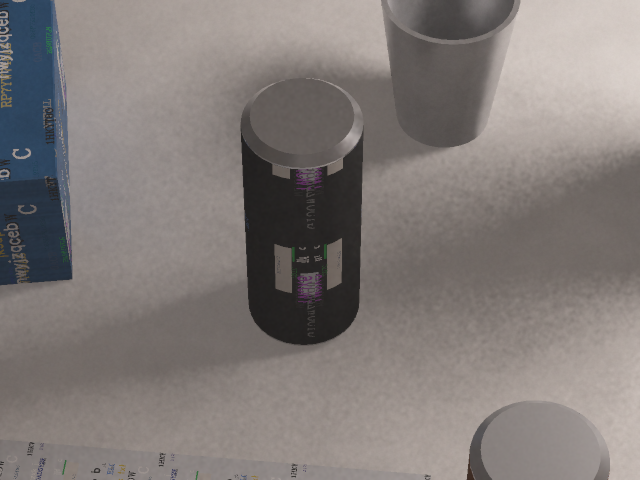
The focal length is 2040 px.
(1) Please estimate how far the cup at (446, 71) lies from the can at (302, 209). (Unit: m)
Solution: About 0.146 metres
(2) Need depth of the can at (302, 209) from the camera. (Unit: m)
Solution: About 0.882 metres
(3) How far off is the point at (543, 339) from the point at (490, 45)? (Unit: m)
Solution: About 0.144 metres
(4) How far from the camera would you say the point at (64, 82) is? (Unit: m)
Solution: About 1.057 metres
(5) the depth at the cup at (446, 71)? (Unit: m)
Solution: About 0.991 metres
